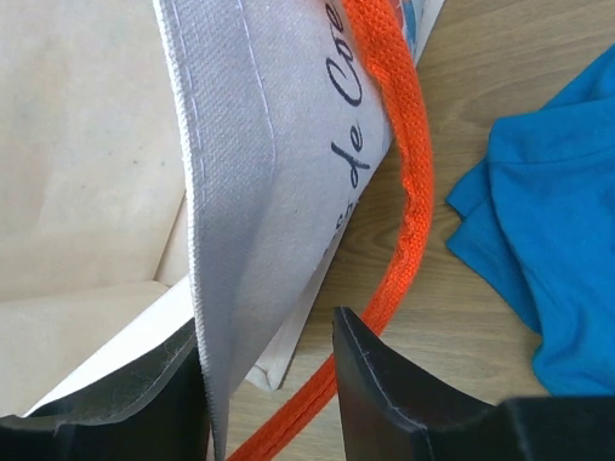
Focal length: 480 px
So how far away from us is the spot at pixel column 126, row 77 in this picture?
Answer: 30.1 centimetres
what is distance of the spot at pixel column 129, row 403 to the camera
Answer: 7.5 centimetres
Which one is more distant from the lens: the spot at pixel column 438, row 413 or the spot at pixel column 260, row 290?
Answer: the spot at pixel column 260, row 290
